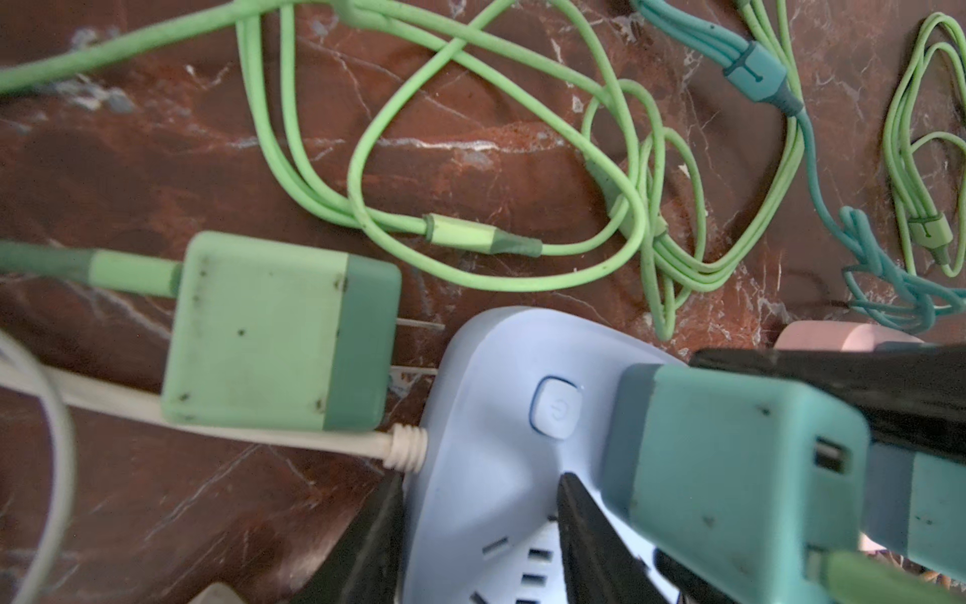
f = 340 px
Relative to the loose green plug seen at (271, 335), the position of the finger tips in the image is lower.
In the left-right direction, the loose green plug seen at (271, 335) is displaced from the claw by 5 centimeters left.
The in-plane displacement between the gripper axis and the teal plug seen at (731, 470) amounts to 5 centimeters right and 3 centimeters up.
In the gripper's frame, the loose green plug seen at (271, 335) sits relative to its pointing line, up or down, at 5 centimeters up.
